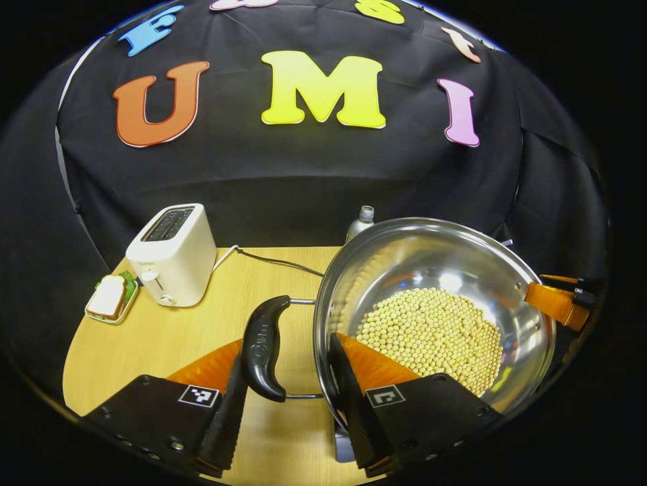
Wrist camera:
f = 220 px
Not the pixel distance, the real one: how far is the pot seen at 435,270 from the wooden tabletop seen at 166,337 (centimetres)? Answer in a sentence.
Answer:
The distance from the pot seen at 435,270 to the wooden tabletop seen at 166,337 is 44.8 centimetres.
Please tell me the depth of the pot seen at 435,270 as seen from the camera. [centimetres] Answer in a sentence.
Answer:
The photo places the pot seen at 435,270 at a depth of 24.6 centimetres.
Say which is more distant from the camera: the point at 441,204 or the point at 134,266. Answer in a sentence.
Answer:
Comparing the point at 441,204 with the point at 134,266, the object at greater depth is the point at 441,204.
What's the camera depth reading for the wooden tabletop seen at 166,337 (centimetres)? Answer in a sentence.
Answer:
The distance between the lens and the wooden tabletop seen at 166,337 is 27.3 centimetres.
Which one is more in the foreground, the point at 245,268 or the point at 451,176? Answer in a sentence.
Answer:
The nearer to the camera, of the point at 245,268 and the point at 451,176, is the point at 245,268.
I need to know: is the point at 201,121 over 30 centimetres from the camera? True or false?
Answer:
True
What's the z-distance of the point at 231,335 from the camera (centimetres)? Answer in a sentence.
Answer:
The estimated depth of the point at 231,335 from the camera is 31.4 centimetres.
